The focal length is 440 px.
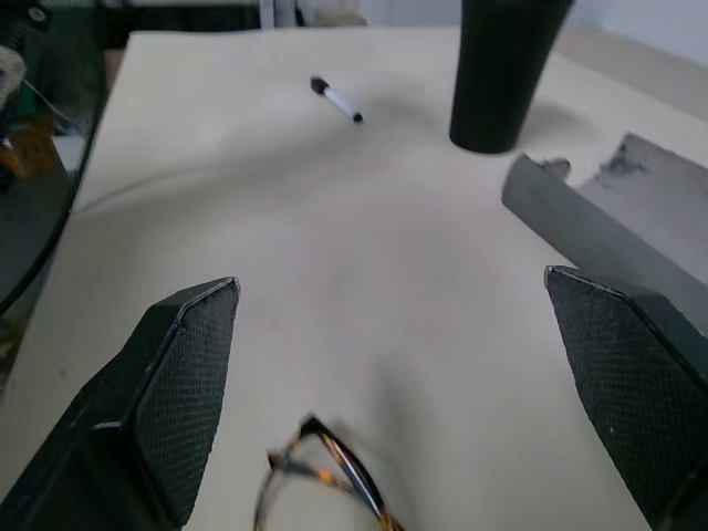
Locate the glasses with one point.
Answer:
(326, 477)

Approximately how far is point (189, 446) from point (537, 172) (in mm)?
265

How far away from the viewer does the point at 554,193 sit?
0.266 meters

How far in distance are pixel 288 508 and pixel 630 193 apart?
1.031 feet

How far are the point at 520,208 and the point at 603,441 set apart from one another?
9.13 inches

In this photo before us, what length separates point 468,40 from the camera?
313 mm

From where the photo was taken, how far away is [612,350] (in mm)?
77

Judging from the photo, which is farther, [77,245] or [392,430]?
[77,245]

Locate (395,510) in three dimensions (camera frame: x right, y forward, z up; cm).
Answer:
(1.6, 15.0, -8.5)

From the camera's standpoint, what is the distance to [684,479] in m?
0.061

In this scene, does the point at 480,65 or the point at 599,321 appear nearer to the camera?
the point at 599,321

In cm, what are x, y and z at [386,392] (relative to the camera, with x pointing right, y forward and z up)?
(1.6, 18.6, -5.4)

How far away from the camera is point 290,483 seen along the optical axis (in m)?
0.157

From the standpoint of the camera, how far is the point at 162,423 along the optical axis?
62 mm

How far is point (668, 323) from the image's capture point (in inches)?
2.65

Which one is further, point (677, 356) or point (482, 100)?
point (482, 100)

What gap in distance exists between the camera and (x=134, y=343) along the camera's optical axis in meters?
0.066

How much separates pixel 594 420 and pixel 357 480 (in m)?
0.100
